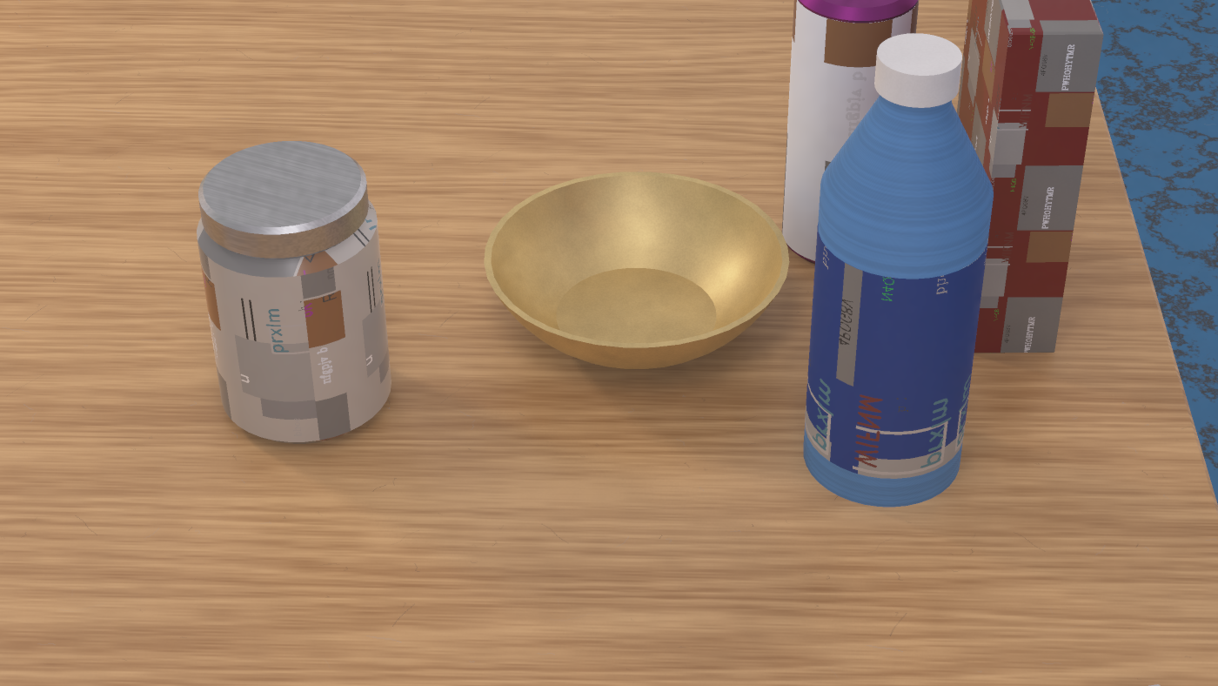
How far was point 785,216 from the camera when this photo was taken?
97.1 centimetres

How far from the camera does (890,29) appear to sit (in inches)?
35.09

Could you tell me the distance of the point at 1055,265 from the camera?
34.98 inches

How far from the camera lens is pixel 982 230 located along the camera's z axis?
0.775 meters

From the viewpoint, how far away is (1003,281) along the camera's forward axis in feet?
2.932

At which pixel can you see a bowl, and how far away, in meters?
[636, 267], 0.962 meters

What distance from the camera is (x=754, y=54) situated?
112.3 cm

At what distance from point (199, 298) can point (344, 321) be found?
0.141 m

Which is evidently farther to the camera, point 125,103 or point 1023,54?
point 125,103

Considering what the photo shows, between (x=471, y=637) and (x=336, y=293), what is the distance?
14.6 centimetres

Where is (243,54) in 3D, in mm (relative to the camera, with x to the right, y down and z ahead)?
(-194, -153, 1126)

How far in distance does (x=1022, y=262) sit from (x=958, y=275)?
120 mm

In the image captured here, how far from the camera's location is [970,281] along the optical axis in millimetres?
785

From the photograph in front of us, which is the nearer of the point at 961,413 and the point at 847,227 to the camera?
the point at 847,227

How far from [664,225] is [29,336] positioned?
0.940 ft

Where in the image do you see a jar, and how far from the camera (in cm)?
(294, 291), 81.8 cm

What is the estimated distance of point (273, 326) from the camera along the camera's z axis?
0.828 meters

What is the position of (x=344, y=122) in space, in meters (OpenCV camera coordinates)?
(-0.134, -0.111, 1.071)

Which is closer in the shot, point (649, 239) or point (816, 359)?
point (816, 359)
